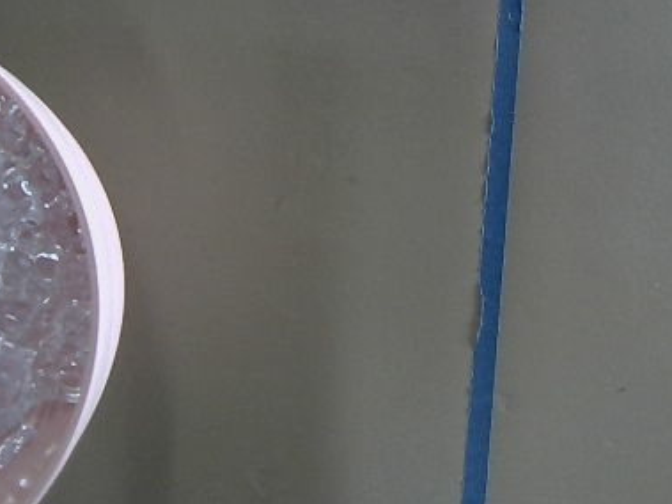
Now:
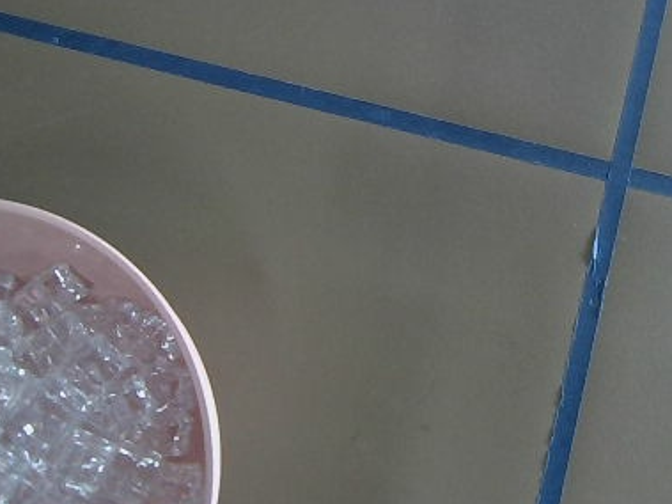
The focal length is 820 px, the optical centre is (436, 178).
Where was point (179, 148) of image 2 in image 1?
out of view
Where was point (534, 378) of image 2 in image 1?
[460, 108]
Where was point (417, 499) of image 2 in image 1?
[356, 253]
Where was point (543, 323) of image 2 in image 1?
[461, 48]
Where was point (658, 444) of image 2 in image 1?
[602, 153]
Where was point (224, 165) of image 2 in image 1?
out of view
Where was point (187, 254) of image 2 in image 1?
[54, 41]
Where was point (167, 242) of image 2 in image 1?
[29, 31]
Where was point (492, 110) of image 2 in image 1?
out of view
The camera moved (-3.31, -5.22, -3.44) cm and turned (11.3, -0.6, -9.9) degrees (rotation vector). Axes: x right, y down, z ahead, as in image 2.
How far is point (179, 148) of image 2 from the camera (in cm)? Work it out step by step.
In image 1: out of view, so can't triangulate
Estimated depth: about 40.4 cm
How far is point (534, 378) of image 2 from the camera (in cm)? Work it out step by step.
In image 1: (460, 108)
Lens distortion: small
Corrected for the turn = (460, 108) rotated by (-11.3, 0.6, 9.9) degrees = (466, 275)
Parallax in y = 275 - 378 = -103 px
Pixels from centre = 275 - 178 = 97 px
Depth = (focal length * move down - pixels from centre * move ahead) / parallax = (820 * (-5.22) - 97 * (-3.44)) / (-103) = (-4280.4 - (-333.68)) / (-103) = -3946.72 / (-103) = 38.3 cm
